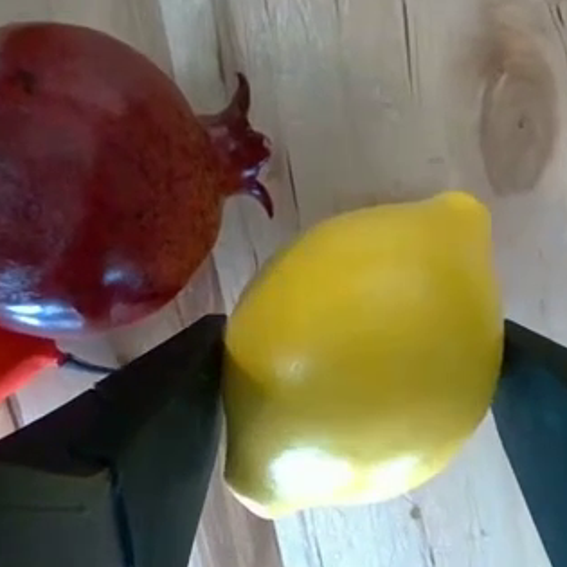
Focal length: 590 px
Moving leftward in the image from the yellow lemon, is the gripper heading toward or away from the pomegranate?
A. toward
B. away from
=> A
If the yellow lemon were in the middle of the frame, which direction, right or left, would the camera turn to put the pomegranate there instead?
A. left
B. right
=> A
